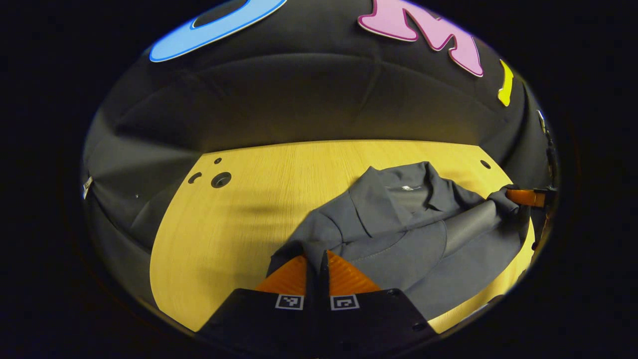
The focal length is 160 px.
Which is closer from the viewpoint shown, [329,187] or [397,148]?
[329,187]

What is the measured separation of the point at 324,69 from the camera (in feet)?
0.66

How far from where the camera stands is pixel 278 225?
9.14 inches

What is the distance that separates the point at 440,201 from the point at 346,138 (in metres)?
0.27

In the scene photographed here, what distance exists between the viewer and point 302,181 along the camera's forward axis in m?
0.30

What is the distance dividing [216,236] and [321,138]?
12.77 inches

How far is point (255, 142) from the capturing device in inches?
13.85

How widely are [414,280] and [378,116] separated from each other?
1.159 ft

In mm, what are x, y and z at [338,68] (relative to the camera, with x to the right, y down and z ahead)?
(34, -221, 200)

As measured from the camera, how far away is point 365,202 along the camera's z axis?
23.9 cm

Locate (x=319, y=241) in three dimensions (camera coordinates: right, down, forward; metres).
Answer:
(0.002, 0.082, 0.190)

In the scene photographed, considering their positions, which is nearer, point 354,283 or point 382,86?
point 354,283

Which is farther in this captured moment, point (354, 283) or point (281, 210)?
point (281, 210)

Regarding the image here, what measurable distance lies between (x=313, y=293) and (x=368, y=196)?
197mm

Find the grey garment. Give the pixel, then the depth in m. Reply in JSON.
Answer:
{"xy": [398, 234], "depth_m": 0.197}

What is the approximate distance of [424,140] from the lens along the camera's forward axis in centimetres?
40.2

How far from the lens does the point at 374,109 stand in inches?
11.41

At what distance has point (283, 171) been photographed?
12.57 inches
